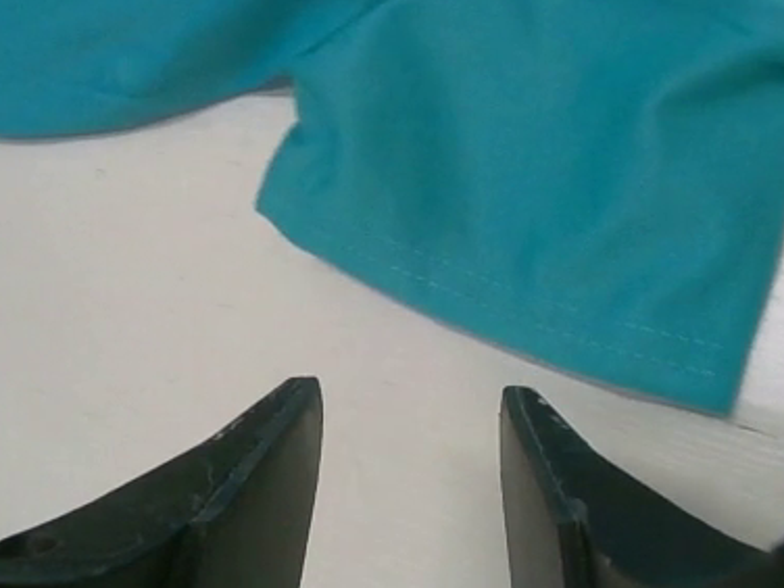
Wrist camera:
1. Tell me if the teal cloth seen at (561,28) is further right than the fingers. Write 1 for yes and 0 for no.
1
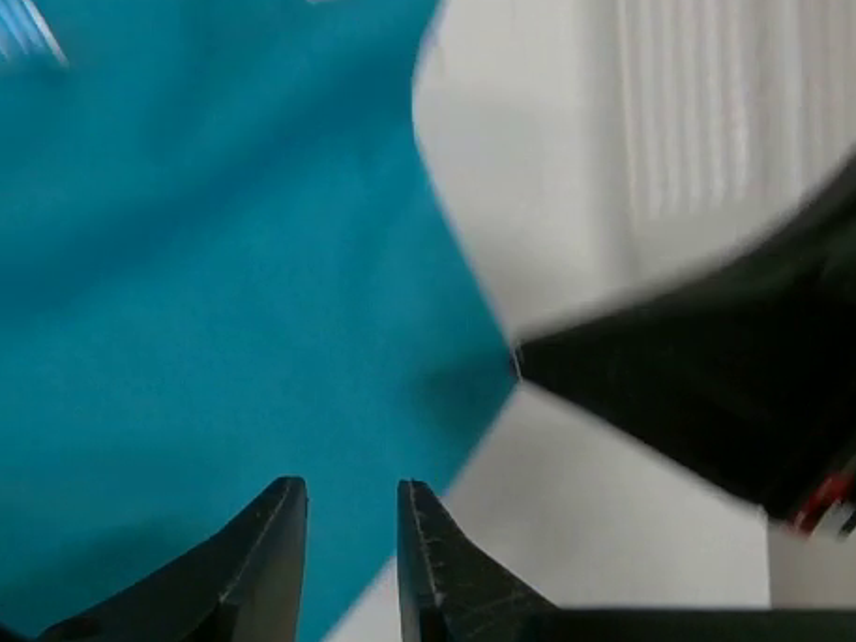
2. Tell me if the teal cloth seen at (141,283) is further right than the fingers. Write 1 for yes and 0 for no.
0
